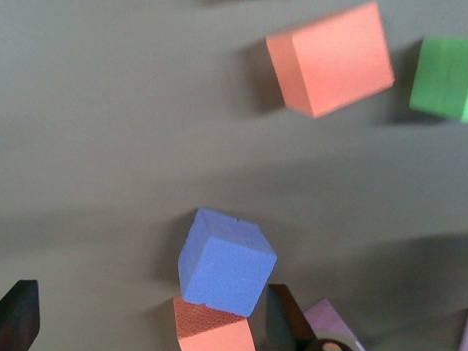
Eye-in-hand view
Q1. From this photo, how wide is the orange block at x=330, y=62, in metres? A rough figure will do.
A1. 0.08 metres

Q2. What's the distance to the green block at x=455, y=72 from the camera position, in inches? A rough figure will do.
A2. 12 inches

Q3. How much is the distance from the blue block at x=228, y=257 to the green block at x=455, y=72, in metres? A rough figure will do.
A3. 0.22 metres

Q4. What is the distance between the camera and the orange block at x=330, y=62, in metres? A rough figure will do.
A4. 0.26 metres

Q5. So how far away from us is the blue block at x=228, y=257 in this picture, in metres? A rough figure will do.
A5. 0.30 metres

